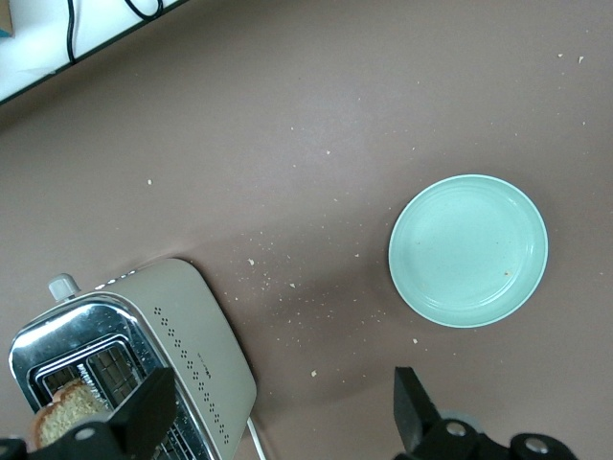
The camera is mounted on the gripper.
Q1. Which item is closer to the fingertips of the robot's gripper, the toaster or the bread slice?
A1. The toaster.

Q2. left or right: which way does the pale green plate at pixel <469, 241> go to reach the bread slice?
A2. Left.

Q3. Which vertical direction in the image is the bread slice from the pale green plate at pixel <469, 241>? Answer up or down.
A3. Down.

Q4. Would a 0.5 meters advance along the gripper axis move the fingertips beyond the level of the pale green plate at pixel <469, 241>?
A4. Yes.

